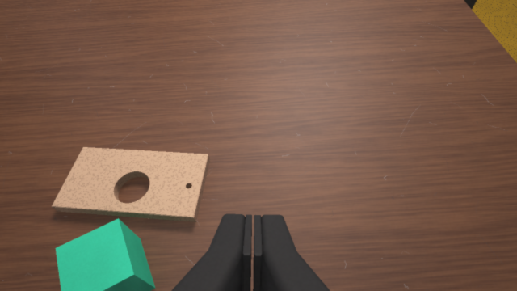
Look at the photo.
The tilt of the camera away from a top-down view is 36 degrees.
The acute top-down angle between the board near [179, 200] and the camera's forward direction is 81 degrees.
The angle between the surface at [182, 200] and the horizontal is 0 degrees.
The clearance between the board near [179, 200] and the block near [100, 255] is 0.6 in.
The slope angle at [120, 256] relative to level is 0 degrees.
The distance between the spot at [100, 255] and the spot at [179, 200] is 2.6 in.
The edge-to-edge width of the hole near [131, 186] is 1.1 in.
